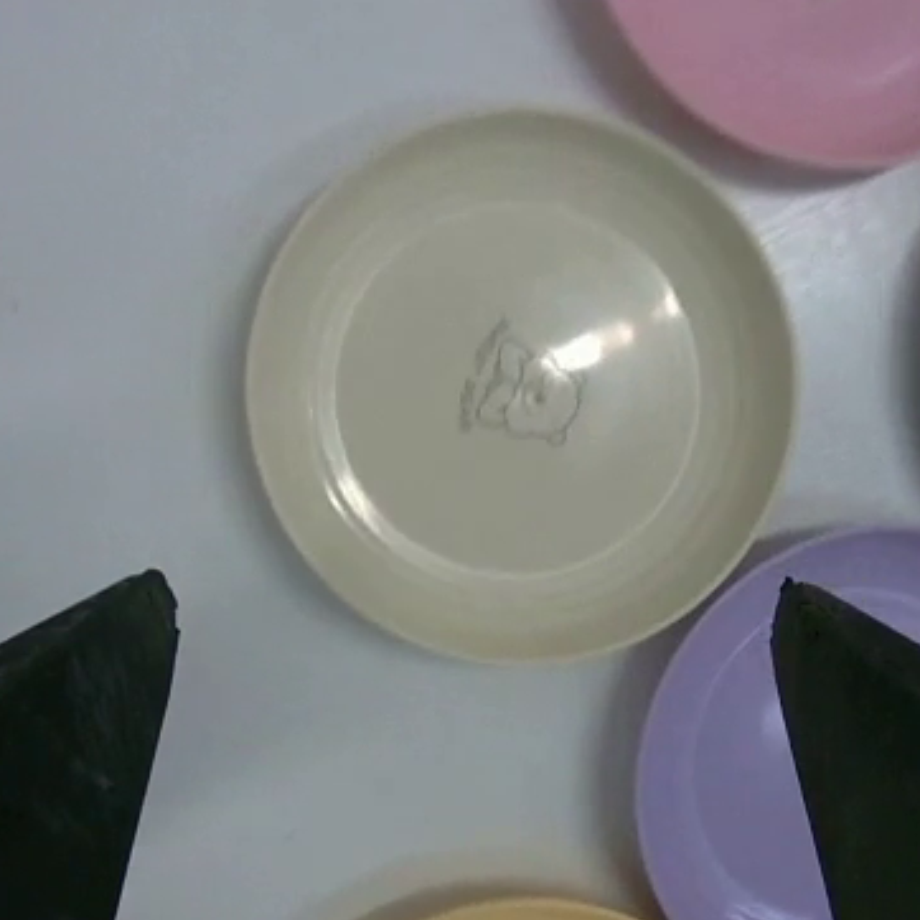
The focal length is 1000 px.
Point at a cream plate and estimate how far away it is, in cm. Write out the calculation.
Position in the image: (519, 372)
Edge pixels: (520, 110), (520, 659)
Span in pixels = 659 - 110 = 549 px
Actual span ≈ 20.3 cm
Depth = focal length * actual span / span in pixels = 1000 * 20.3 / 549 = 37.0 cm
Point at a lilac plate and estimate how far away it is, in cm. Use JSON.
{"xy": [728, 847], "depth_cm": 39.8}
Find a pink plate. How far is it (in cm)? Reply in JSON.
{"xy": [839, 16], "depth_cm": 38.0}
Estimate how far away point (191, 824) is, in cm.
36.9
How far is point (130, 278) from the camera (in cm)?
35.2
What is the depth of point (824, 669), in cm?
12.4
